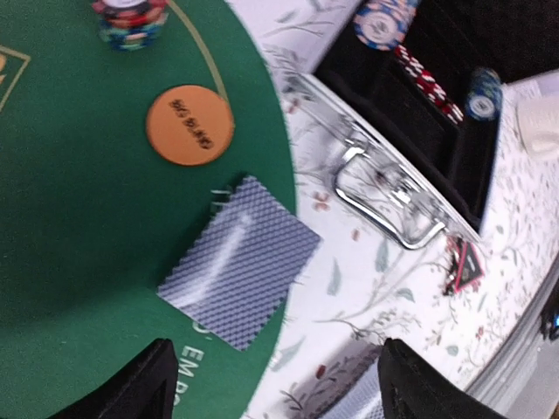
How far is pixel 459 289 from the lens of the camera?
235mm

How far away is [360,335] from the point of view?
7.85 inches

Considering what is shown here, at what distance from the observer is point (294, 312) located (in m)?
0.18

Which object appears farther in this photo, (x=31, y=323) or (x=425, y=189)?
(x=425, y=189)

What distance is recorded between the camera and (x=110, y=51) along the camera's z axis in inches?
5.72

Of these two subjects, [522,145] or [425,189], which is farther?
[522,145]

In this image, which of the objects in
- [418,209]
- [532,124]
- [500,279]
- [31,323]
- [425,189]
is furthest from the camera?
[532,124]

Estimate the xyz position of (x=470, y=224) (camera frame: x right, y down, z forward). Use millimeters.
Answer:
(160, 16, 211)

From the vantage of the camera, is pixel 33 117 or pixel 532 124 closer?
pixel 33 117

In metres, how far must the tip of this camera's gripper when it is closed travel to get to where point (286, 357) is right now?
0.10

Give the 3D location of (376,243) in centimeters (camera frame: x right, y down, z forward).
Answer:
(7.3, 2.8, 20.9)

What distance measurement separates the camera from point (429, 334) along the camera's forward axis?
22.9 centimetres

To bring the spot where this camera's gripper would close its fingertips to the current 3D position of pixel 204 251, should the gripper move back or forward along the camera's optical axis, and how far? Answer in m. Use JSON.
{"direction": "forward", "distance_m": 0.063}

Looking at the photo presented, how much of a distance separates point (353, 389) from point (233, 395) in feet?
0.25

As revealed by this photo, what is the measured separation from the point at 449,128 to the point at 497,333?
266 millimetres

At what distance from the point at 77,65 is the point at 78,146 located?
5.2 cm

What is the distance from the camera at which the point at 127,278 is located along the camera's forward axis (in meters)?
0.14

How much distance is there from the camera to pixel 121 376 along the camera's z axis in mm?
65

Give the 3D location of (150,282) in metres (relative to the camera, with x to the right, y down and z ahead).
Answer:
(-0.069, 0.042, 0.148)

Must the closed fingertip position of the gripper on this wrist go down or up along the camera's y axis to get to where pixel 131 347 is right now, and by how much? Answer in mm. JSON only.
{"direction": "down", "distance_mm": 28}

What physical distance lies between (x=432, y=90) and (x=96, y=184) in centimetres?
26.5

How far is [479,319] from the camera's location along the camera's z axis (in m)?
0.26

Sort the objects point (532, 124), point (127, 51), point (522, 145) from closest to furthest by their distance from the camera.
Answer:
point (127, 51) → point (532, 124) → point (522, 145)

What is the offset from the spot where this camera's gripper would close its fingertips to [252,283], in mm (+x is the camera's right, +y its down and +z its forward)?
(-14, -7, 73)

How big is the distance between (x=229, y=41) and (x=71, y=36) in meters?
0.11

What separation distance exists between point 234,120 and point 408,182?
12.3cm

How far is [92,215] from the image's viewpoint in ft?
0.45
